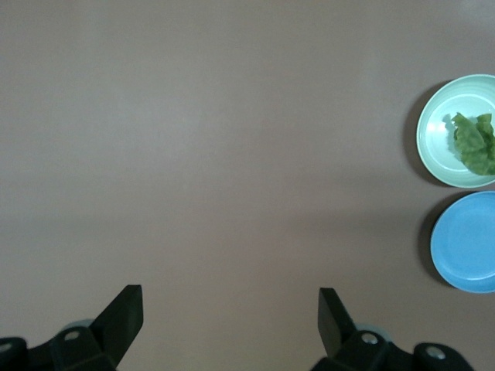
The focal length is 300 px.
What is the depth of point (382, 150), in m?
0.552
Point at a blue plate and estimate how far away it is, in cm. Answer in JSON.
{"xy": [462, 237], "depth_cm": 56.2}
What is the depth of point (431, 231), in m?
0.568
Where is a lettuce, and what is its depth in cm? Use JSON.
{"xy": [473, 138], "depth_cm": 53.2}
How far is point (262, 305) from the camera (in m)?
0.593
